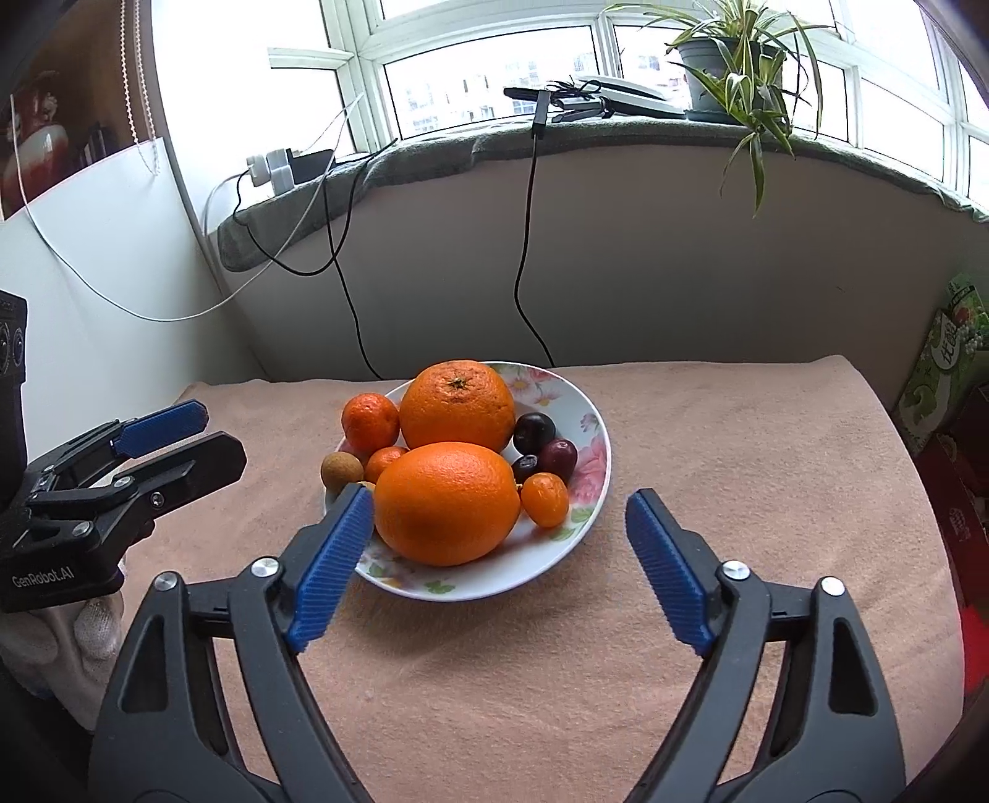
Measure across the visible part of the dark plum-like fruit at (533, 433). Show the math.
True span ~ 2.5 cm
Edge pixels: (513, 433), (556, 433)
Span in pixels = 556 - 513 = 43 px
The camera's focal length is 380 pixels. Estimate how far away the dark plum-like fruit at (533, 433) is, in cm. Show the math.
Depth = focal length * true span / span in pixels = 380 * 2.5 / 43 = 22.1 cm
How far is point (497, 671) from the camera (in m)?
0.15
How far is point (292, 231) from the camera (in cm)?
40.5
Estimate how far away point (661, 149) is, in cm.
29.4
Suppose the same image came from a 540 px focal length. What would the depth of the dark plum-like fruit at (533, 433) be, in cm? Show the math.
Depth = focal length * true span / span in pixels = 540 * 2.5 / 43 = 31.4 cm
